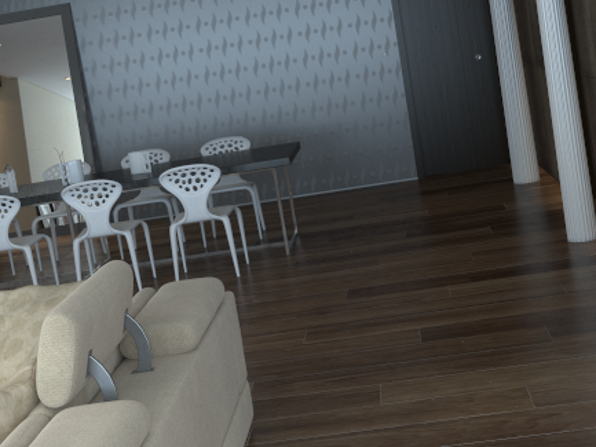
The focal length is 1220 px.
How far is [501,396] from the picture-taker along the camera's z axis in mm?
4998

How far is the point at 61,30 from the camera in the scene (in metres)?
12.1

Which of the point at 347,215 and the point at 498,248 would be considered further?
the point at 347,215

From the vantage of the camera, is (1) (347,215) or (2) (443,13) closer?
(1) (347,215)

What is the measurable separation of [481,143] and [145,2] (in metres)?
3.63

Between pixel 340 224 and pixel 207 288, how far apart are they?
5.52m

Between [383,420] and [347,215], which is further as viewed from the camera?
[347,215]

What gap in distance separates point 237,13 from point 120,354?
27.3 feet

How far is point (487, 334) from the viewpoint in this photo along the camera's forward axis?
5.97m

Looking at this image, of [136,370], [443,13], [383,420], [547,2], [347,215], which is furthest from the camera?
[443,13]

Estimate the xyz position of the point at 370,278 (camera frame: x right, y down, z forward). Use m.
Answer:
(0.46, 0.34, 7.73)

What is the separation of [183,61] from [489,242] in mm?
4881

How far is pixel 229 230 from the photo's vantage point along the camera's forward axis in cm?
846

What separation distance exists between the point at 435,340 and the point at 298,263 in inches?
108

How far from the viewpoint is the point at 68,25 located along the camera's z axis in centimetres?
1210

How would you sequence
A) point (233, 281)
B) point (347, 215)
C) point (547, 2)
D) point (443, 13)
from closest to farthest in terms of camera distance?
point (547, 2) < point (233, 281) < point (347, 215) < point (443, 13)

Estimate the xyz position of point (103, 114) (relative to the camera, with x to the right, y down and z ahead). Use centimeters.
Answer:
(-197, -110, 1228)

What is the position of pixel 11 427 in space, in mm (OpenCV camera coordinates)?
(-766, 544, 3263)

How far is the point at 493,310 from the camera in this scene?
6.44m

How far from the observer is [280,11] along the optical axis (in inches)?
472

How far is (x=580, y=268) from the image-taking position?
707cm

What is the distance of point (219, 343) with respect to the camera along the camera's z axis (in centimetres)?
448

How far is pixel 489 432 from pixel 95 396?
1613 millimetres
